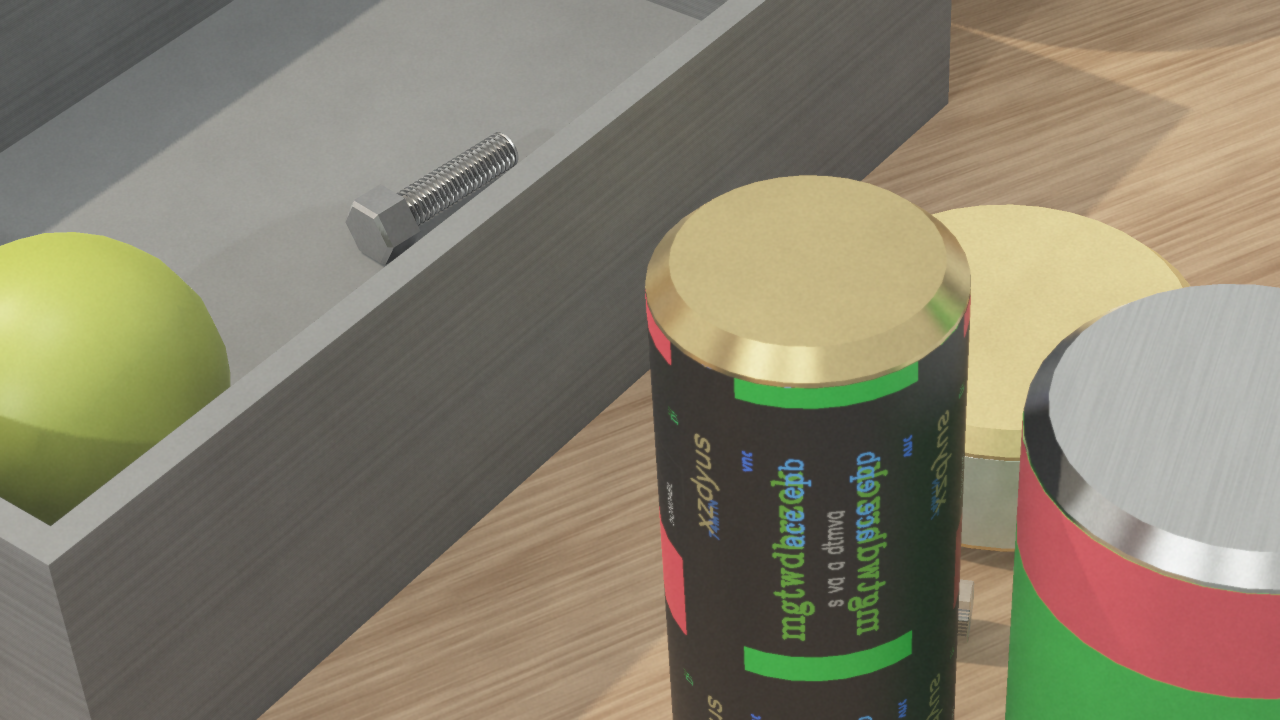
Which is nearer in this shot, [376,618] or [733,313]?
[733,313]

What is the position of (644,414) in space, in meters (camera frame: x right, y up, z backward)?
(0.001, -0.013, -0.598)

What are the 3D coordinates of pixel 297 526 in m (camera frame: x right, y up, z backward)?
(-0.068, -0.033, -0.519)

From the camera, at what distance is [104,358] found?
525mm

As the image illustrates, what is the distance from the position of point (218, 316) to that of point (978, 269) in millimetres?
184

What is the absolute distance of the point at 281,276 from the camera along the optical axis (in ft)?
2.097

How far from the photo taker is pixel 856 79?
64.0 centimetres

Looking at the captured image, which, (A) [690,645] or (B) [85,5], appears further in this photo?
(B) [85,5]

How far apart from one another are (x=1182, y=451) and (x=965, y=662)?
5.00 inches

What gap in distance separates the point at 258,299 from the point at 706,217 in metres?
0.226

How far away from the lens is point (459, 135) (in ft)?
2.235

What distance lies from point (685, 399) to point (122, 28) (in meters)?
0.335

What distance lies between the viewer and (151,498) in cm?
47.8

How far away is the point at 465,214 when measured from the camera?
1.754 feet

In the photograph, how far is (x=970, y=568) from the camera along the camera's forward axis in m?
0.555

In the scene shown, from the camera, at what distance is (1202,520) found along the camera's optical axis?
0.406 m

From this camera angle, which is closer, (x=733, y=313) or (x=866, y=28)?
(x=733, y=313)
